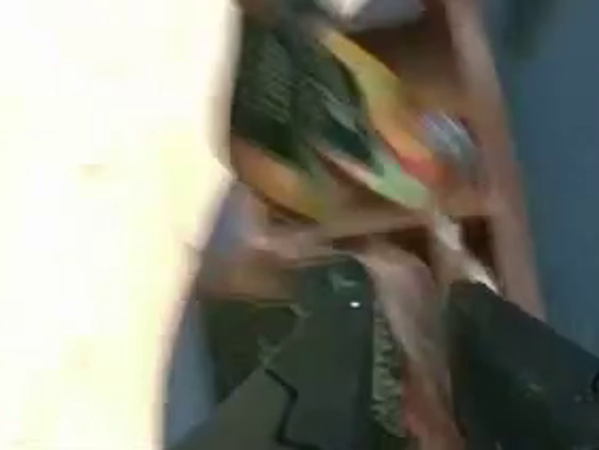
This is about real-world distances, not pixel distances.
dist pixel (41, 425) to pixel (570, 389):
22 centimetres.
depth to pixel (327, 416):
7 centimetres.
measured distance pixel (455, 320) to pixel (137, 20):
23 centimetres.
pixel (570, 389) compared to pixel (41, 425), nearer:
Pixel (570, 389).
